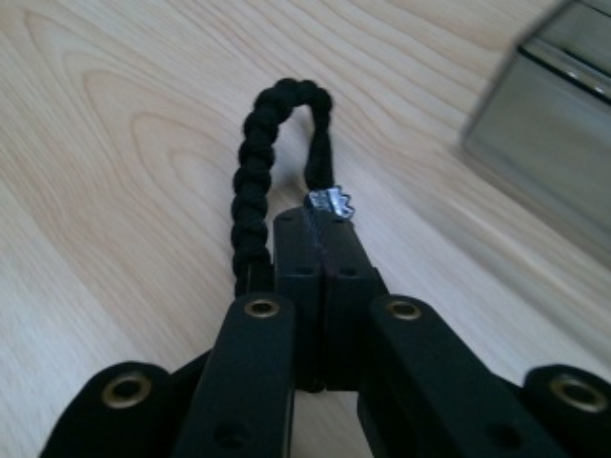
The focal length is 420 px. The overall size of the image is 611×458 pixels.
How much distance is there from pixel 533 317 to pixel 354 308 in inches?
2.60

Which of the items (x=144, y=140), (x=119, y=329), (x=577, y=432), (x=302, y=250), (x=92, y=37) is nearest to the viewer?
(x=577, y=432)

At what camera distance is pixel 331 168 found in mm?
125

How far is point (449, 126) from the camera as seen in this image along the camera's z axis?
0.477 feet

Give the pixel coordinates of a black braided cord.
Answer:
[252, 182]

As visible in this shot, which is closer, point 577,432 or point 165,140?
point 577,432

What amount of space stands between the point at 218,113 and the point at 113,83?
1.65 inches

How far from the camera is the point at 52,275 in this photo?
0.11 meters

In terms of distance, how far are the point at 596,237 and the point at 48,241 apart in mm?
162

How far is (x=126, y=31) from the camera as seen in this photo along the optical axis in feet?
0.52

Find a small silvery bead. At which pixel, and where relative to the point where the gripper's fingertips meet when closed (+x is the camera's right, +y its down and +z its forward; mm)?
(329, 203), offset (6, -13, -9)

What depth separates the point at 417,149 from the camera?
0.14m

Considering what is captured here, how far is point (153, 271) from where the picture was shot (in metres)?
0.12

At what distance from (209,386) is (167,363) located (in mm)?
57

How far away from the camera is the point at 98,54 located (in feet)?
0.50

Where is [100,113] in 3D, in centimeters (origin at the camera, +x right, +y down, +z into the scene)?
(-7.2, -4.0, 13.9)

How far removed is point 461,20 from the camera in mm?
171

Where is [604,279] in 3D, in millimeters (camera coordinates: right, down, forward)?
(84, 14, 123)

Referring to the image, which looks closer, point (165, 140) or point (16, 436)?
point (16, 436)
